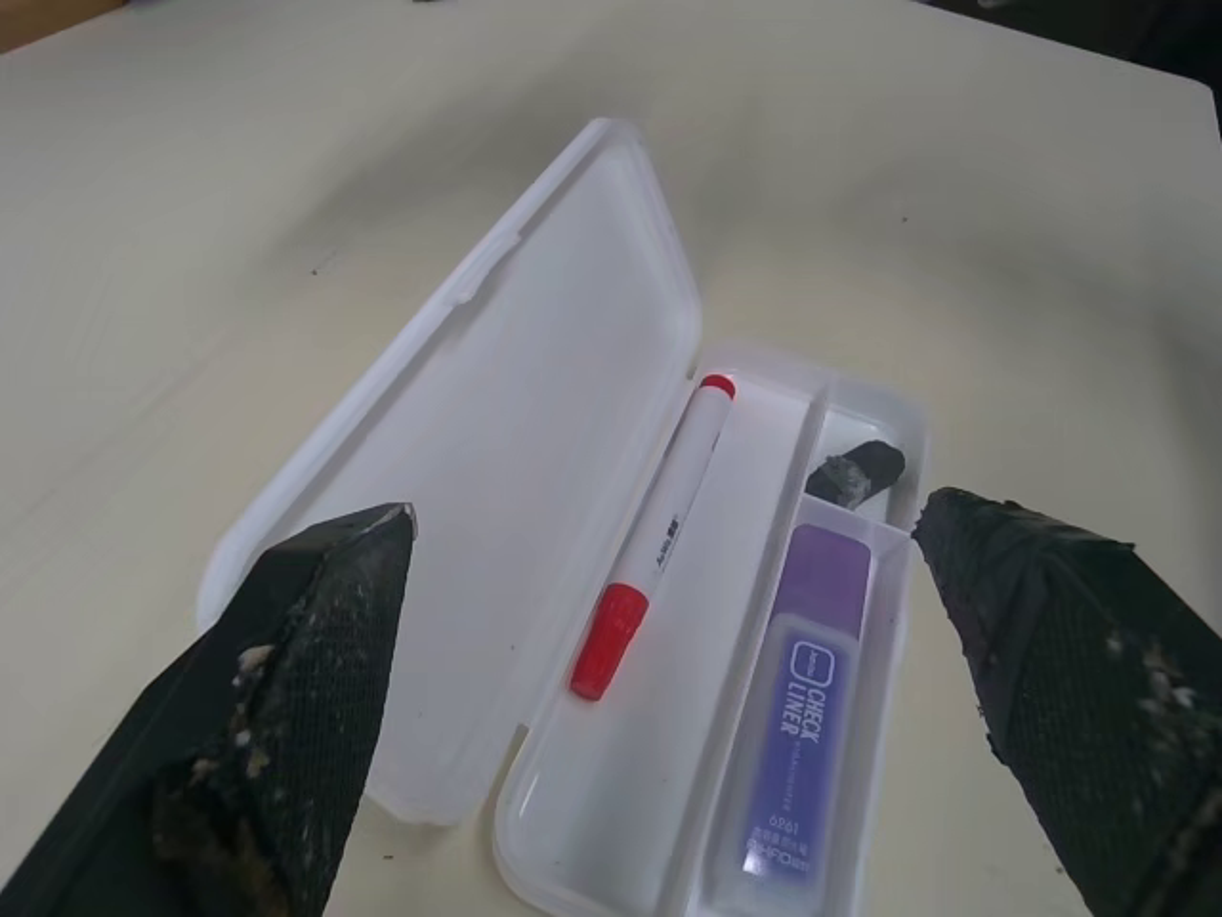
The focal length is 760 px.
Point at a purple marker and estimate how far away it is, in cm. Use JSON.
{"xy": [770, 860], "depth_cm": 17.6}
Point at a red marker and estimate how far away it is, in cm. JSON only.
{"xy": [621, 610], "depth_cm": 21.3}
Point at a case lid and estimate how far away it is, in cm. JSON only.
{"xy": [531, 325], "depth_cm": 20.7}
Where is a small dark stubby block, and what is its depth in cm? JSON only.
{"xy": [291, 686], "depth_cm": 6.5}
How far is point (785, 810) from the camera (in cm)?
18.3
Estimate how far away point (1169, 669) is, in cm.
6.1
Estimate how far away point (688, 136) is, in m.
0.398
